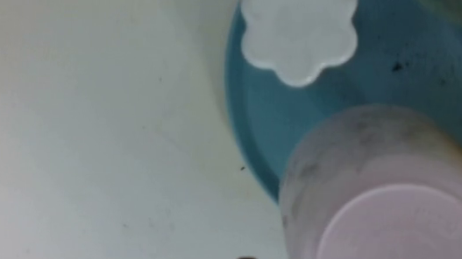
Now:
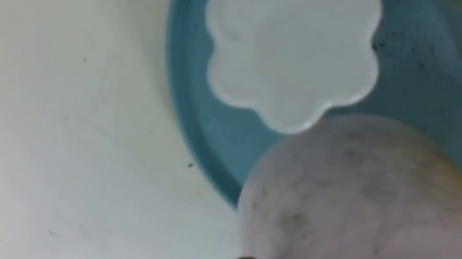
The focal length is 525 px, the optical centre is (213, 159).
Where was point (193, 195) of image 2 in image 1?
[244, 194]
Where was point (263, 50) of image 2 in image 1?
[278, 26]
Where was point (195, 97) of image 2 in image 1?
[247, 109]
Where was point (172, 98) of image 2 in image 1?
[228, 110]
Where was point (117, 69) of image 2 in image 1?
[185, 87]
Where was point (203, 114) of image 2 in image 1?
[254, 123]
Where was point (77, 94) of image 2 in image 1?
[152, 108]
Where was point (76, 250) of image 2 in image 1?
[145, 240]
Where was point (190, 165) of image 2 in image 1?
[242, 168]
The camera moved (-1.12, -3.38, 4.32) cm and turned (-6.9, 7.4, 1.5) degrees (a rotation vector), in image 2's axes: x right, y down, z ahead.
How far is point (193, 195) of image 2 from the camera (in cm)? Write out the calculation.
In image 1: (244, 194)
Lens distortion: small
Corrected for the turn = (244, 194) rotated by (6.9, -7.4, -1.5) degrees = (176, 131)
Disparity in y = 131 - 195 = -64 px
Pixels from centre = 131 - 159 = -28 px
Depth = (focal length * move down - pixels from centre * move ahead) / disparity = (525 * (-3.38) - (-28) * 4.32) / (-64) = (-1774.5 - (-120.96)) / (-64) = -1653.54 / (-64) = 25.8 cm
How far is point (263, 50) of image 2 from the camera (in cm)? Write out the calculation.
In image 1: (278, 26)
Lens distortion: small
Corrected for the turn = (278, 26) rotated by (6.9, -7.4, -1.5) degrees = (207, -43)
Disparity in y = -43 - 50 = -93 px
Pixels from centre = -43 - 159 = -202 px
Depth = (focal length * move down - pixels from centre * move ahead) / disparity = (525 * (-3.38) - (-202) * 4.32) / (-93) = (-1774.5 - (-872.64)) / (-93) = -901.86 / (-93) = 9.7 cm
